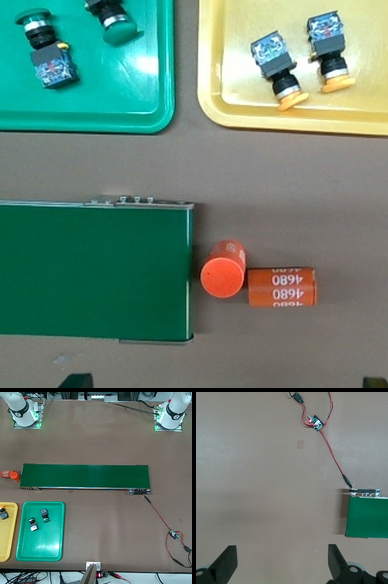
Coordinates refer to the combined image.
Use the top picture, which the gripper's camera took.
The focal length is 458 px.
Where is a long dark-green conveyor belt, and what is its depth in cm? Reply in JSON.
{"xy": [37, 269], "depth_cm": 49.3}
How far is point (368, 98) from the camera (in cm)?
52.6
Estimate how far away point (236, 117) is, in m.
0.506
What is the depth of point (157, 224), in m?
0.485
